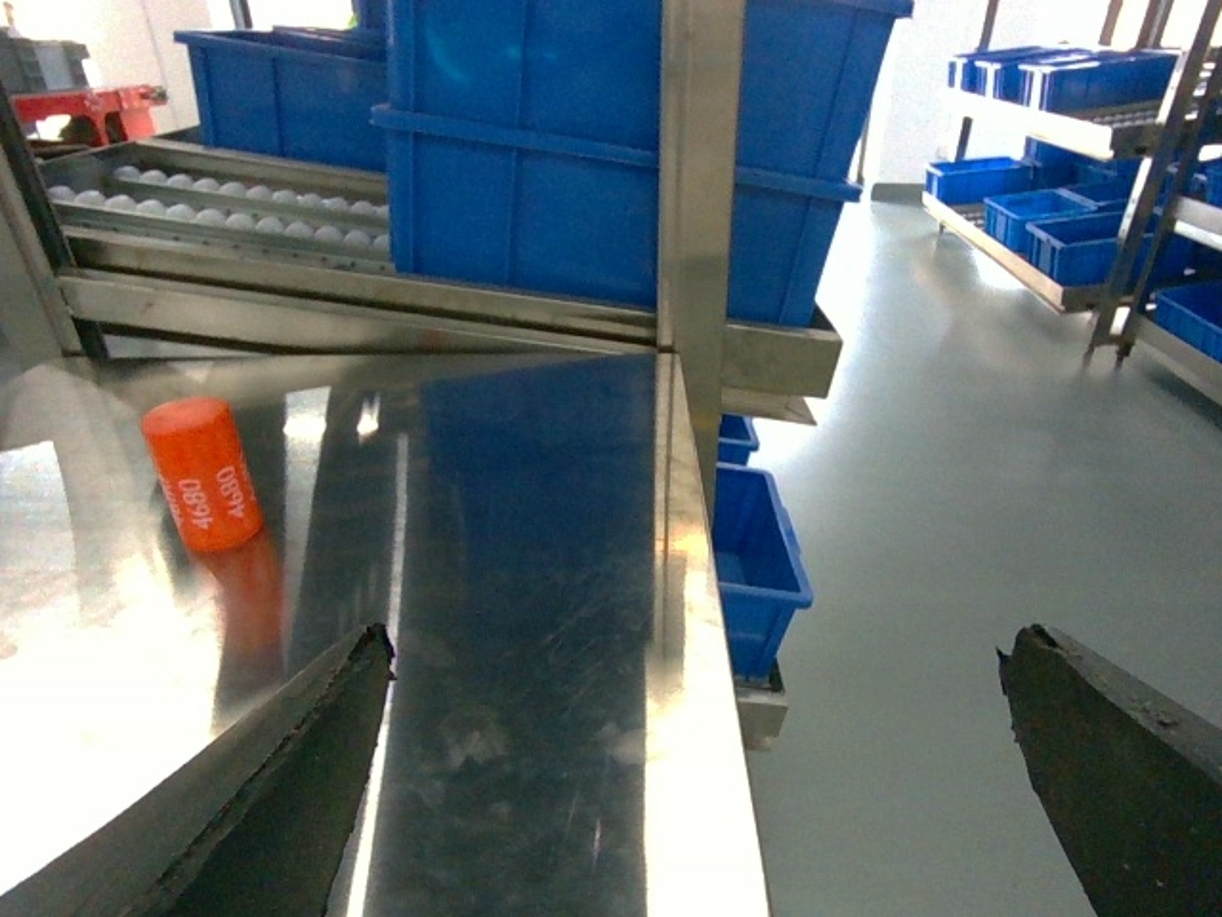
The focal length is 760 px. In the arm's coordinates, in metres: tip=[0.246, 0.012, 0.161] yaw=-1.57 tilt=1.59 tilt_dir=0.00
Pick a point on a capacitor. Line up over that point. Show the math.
Capacitor: at (201, 476)
Spot straight below the gripper: below the image
Offset right in the image ≈ -0.257 m
Offset up in the image ≈ 0.300 m
Image right, in the arm's axes = (cos(yaw), sin(yaw)) = (cos(-1.57), sin(-1.57)) = (0.001, -1.000)
Image up, in the arm's axes = (-sin(yaw), cos(yaw)) = (1.000, 0.001)
Move = offset right × image right + offset up × image up = -0.257 × (0.001, -1.000) + 0.300 × (1.000, 0.001) = (0.300, 0.257) m
Target = tip + move = (0.246, 0.012) + (0.300, 0.257) = (0.546, 0.269) m
Length of the move = √(0.300² + 0.257²) = 0.395 m
Lined up already (within 0.02 m)? 0.395 ≥ 0.02, so no
